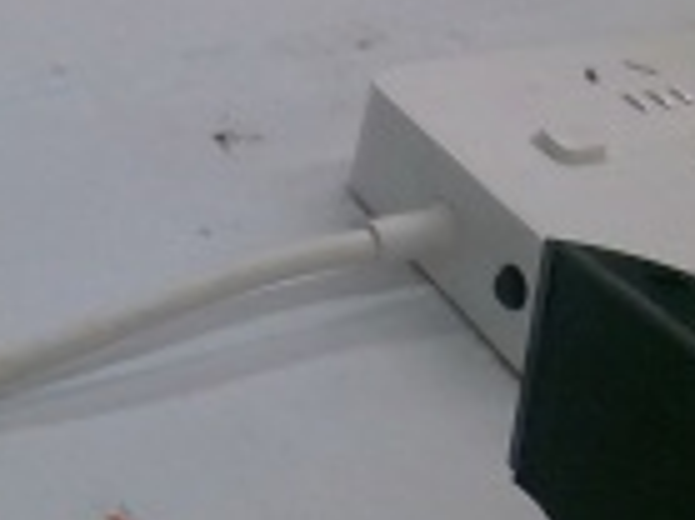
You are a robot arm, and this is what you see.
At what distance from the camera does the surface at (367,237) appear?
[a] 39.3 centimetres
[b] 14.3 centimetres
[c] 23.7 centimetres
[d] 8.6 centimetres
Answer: c
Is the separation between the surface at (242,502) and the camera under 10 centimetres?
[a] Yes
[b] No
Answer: b
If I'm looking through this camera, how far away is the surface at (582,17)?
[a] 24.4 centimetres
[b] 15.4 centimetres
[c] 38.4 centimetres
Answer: c
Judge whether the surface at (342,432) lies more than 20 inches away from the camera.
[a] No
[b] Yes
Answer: a
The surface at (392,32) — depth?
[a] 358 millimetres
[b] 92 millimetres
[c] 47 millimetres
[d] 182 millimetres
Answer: a
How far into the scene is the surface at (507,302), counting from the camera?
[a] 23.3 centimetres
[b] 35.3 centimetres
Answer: a
